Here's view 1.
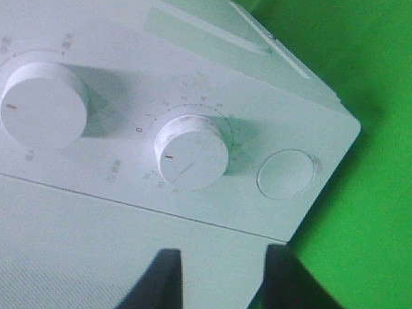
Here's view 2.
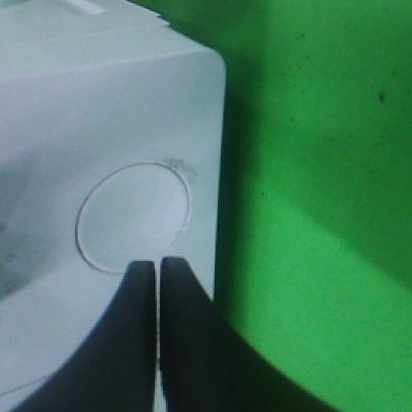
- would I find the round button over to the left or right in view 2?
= left
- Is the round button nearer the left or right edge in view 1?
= right
